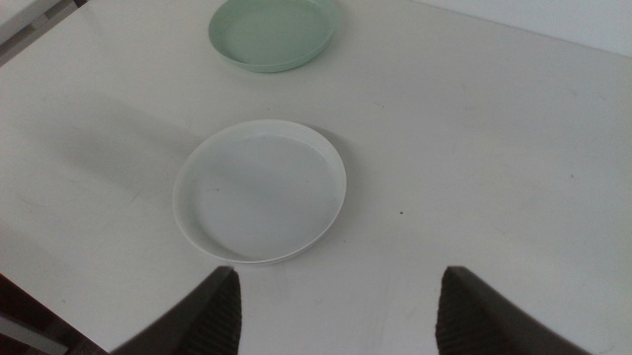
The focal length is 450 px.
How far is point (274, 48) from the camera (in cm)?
62.4
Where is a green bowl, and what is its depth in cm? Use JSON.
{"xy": [274, 32], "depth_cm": 64.5}
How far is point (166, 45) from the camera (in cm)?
66.2
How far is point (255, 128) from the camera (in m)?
0.532
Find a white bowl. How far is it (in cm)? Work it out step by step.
Position in the image: (261, 189)
Edge pixels: (173, 191), (346, 191)
Size in pixels = 346 - 173 = 173 px
True size ~ 18.6 cm
Depth = focal length * true size / size in pixels = 450 * 18.6 / 173 = 48.4 cm
